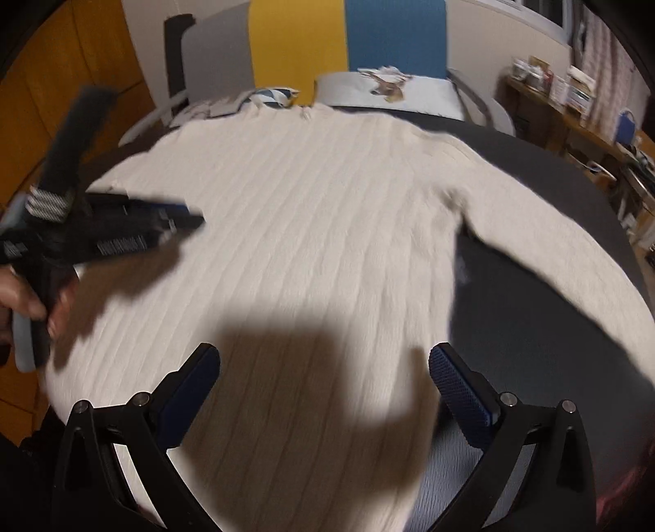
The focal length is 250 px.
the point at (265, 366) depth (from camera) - 15.1 centimetres
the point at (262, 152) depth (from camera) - 27.6 centimetres
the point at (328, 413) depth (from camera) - 13.3 centimetres
